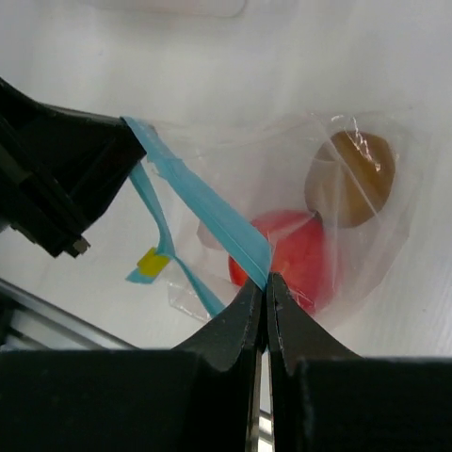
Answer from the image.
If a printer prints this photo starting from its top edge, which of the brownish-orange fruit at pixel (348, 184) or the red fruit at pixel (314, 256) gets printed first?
The brownish-orange fruit.
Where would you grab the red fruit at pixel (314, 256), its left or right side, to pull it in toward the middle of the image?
Left.
